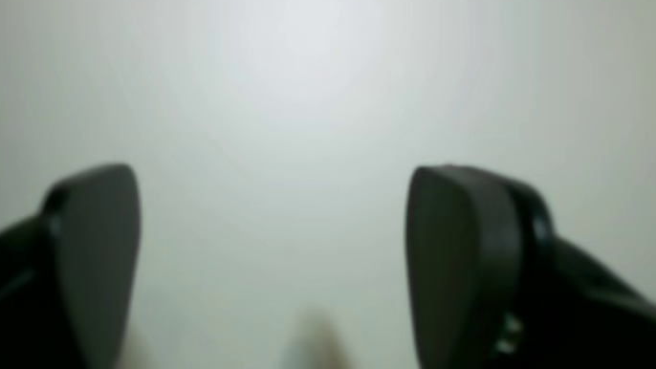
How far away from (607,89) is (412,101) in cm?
7.7

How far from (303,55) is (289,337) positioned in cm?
11.2

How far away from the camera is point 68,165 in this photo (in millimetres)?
201

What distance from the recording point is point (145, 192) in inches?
7.93

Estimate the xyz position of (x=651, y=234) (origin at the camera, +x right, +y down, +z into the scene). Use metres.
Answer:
(0.124, 0.020, 0.211)

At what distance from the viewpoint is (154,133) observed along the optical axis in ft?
0.675

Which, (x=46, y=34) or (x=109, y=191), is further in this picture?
(x=46, y=34)

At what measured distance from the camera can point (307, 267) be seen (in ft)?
0.659

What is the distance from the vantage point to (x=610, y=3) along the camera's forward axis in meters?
0.226

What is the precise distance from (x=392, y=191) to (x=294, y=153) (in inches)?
1.64

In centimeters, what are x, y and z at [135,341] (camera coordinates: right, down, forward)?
(-7.5, 6.1, 19.2)

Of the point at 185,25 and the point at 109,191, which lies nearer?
the point at 109,191

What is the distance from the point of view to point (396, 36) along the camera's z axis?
21.9 centimetres

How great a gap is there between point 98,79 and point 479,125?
0.505ft

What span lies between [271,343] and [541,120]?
13.8 centimetres

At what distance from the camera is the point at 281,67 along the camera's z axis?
0.700 ft

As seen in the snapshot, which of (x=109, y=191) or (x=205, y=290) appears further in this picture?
(x=205, y=290)

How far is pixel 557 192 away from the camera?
212 mm

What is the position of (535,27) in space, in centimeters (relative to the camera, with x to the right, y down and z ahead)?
(8.2, -6.2, 22.3)

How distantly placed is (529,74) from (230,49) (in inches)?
4.72

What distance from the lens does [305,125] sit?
210 millimetres
